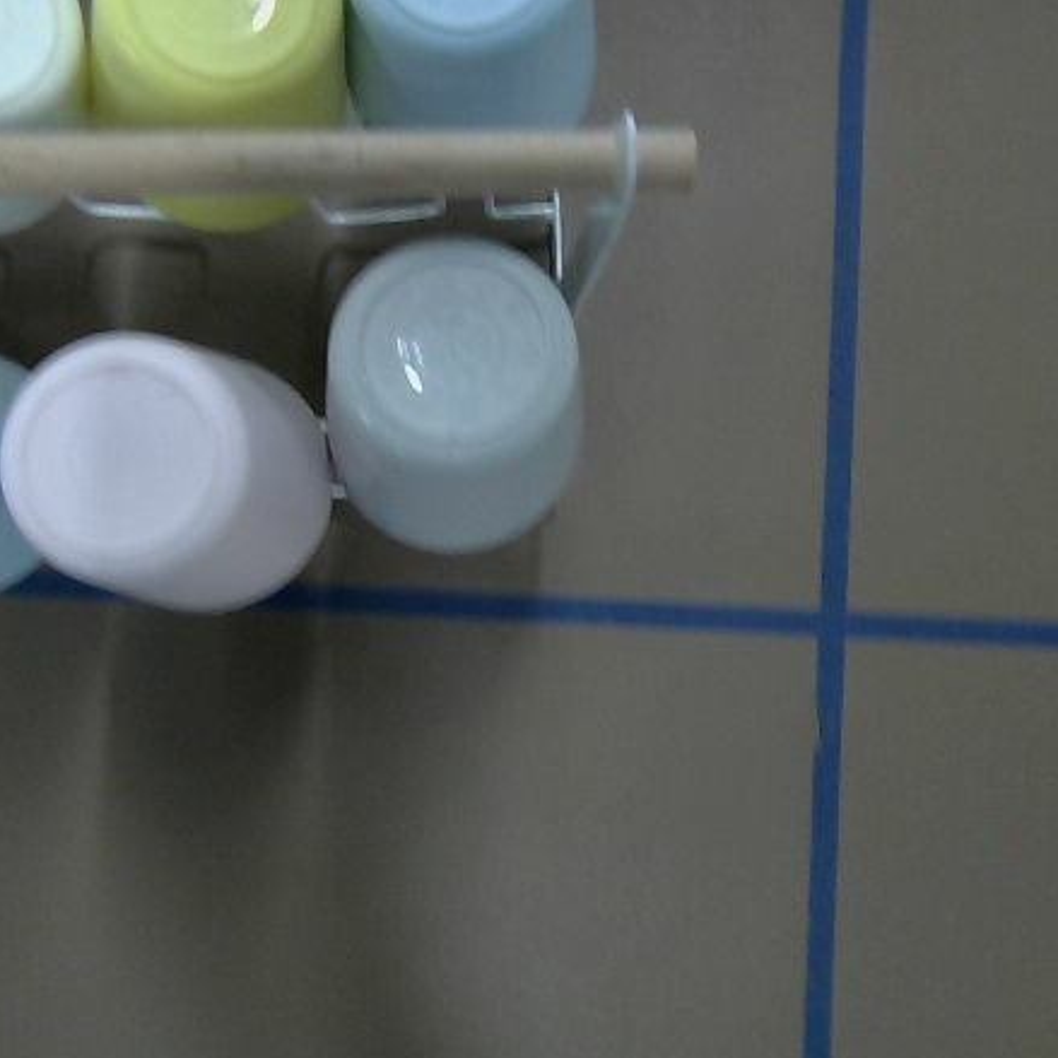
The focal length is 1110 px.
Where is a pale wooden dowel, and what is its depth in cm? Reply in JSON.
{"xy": [71, 160], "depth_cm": 23.7}
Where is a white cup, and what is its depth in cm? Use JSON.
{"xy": [162, 461], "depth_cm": 24.8}
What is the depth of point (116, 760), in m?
0.40
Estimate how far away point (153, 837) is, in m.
0.40
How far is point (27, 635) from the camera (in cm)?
40.2
